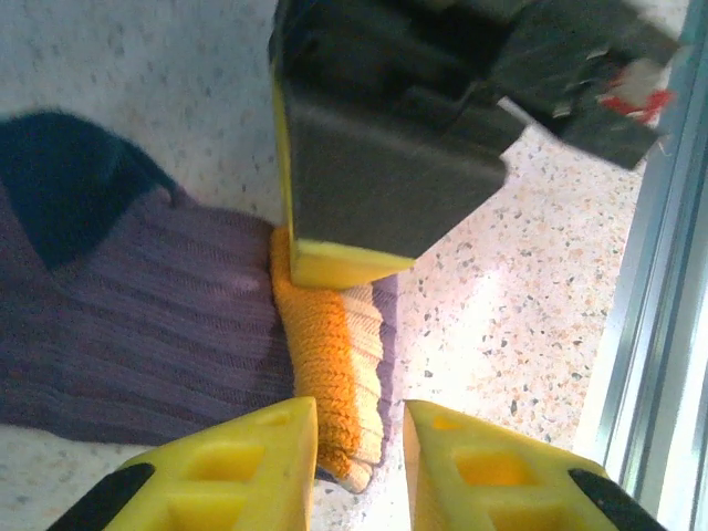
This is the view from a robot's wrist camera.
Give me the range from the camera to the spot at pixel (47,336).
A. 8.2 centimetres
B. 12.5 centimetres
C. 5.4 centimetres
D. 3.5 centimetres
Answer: B. 12.5 centimetres
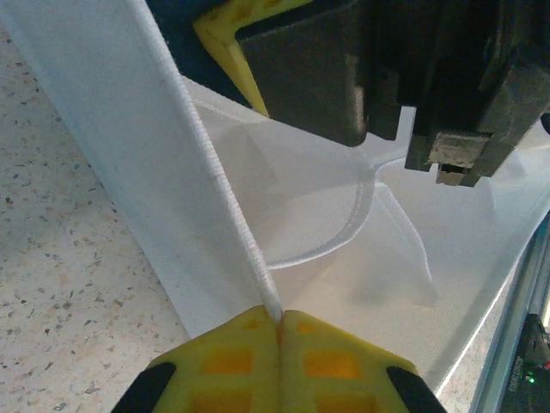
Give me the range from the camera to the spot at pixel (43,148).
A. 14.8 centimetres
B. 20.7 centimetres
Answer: A. 14.8 centimetres
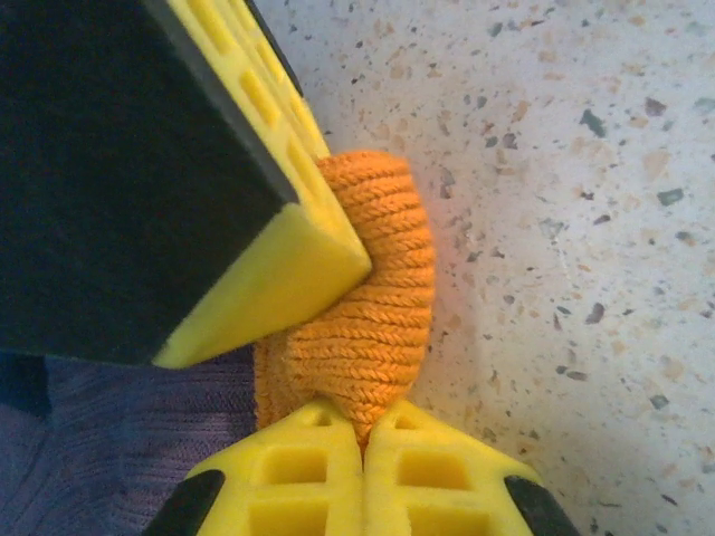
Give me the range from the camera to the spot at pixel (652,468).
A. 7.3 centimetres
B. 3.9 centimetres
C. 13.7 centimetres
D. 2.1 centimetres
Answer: A. 7.3 centimetres
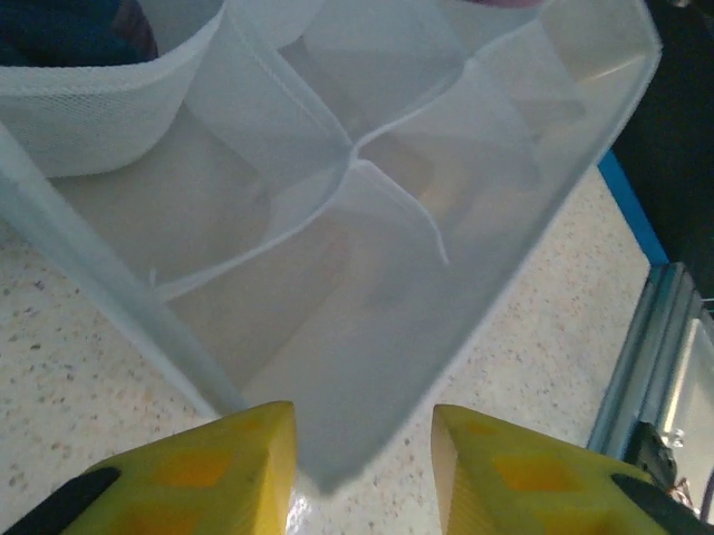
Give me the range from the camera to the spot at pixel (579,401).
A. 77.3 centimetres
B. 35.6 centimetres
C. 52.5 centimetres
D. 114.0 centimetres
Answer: B. 35.6 centimetres
